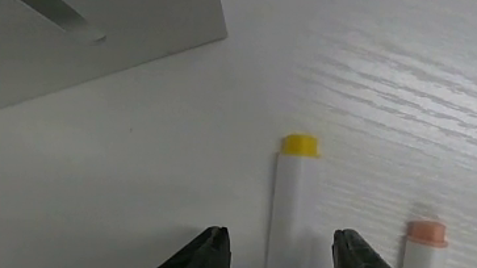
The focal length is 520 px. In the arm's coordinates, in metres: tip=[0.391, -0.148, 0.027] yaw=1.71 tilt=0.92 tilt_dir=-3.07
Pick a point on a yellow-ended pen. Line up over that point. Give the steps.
Yellow-ended pen: pixel (297, 171)
Going straight down, the gripper lands at: (276, 234)
Error right in the picture ≈ 0.006 m
Error up in the picture ≈ 0.019 m
Picture right, in the arm's axes = (cos(yaw), sin(yaw)) = (cos(1.71), sin(1.71)) = (-0.139, 0.990)
Picture up, in the arm's axes = (-sin(yaw), cos(yaw)) = (-0.990, -0.139)
Move = error right · picture right + error up · picture up = 0.006 · (-0.139, 0.990) + 0.019 · (-0.990, -0.139) = (-0.020, 0.003) m
Goal = tip + move = (0.391, -0.148) + (-0.020, 0.003) = (0.371, -0.145) m
Length of the move = √((-0.020)² + 0.003²) = 0.02022 m
Already lined up (within 0.02 m)? 0.02022 ≥ 0.02, so no
